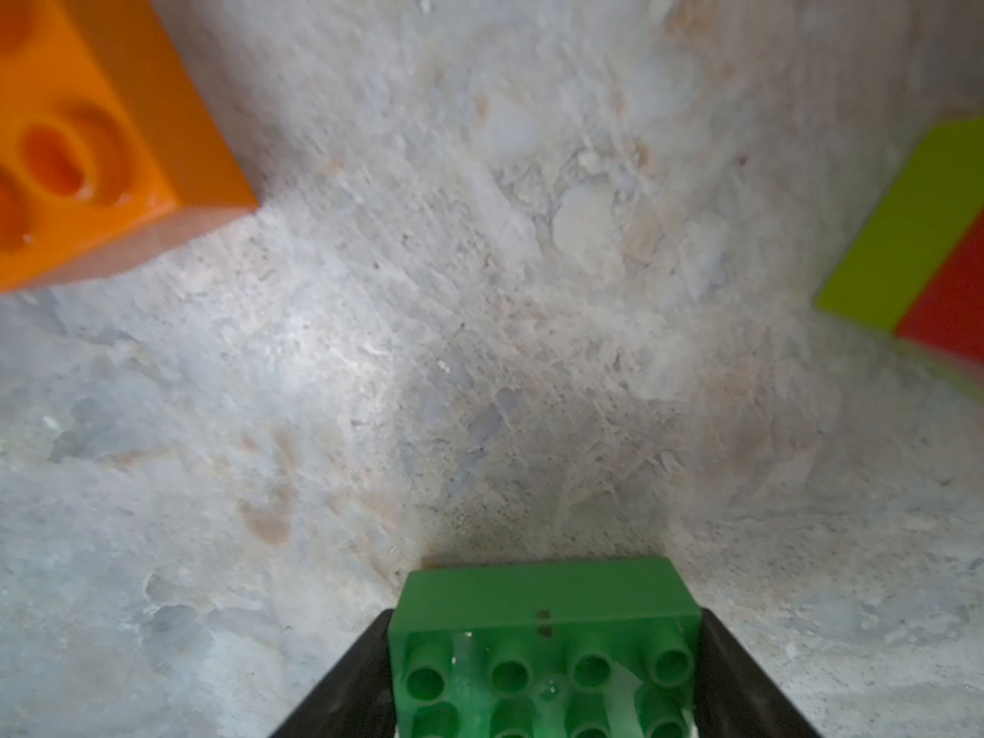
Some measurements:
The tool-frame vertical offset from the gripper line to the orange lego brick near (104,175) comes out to 9 centimeters up.
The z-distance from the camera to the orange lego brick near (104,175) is 5 centimeters.
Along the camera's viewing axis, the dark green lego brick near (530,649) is 8 centimeters out.
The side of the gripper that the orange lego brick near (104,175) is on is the left.
